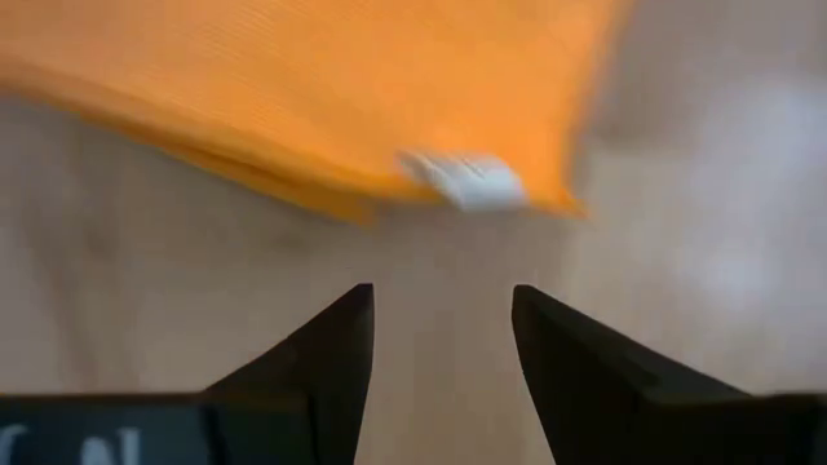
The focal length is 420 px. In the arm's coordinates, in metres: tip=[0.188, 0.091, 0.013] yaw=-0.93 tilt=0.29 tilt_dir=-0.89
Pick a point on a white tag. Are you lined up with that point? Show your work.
White tag: at (465, 181)
Where the gripper would land: (414, 252)
Offset right in the picture ≈ 0.010 m
Offset up in the picture ≈ 0.027 m
Picture right, in the arm's axes = (cos(yaw), sin(yaw)) = (cos(-0.93), sin(-0.93)) = (0.598, -0.802)
Picture up, in the arm's axes = (-sin(yaw), cos(yaw)) = (0.802, 0.598)
Move = offset right × picture right + offset up × picture up = 0.010 × (0.598, -0.802) + 0.027 × (0.802, 0.598) = (0.028, 0.008) m
New position = tip + move = (0.188, 0.091) + (0.028, 0.008) = (0.216, 0.099) m
Distance to move = √(0.028² + 0.008²) = 0.029 m
Lined up (within 0.02 m)? 0.029 ≥ 0.02, so no
